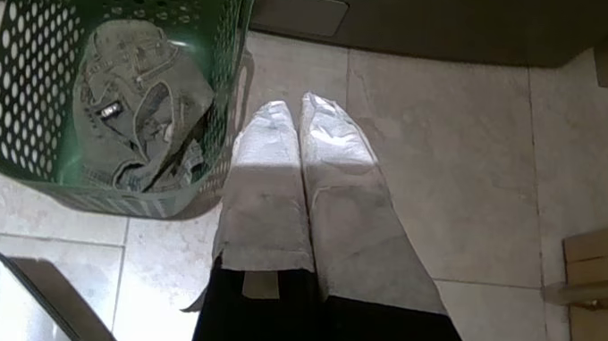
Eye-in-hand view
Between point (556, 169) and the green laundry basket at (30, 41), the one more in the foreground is the green laundry basket at (30, 41).
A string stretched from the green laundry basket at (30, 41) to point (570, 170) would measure 90.7cm.
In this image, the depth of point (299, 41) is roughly 102.2cm.
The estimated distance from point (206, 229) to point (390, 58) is 45.0cm.
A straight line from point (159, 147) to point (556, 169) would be 68.9cm long.
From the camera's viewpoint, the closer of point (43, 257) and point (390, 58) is point (43, 257).
